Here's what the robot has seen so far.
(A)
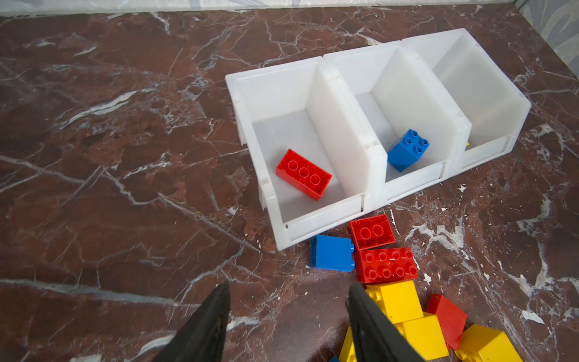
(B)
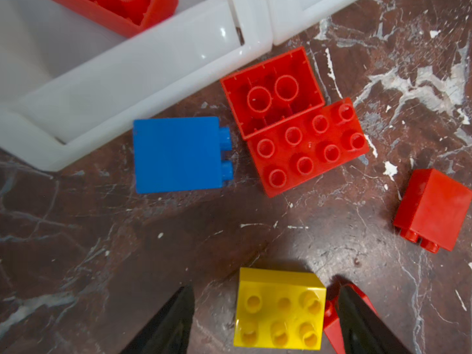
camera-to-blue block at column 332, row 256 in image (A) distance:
8.5 in
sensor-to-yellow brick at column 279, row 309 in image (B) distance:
4.7 in
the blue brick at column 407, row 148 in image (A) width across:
1.3 in
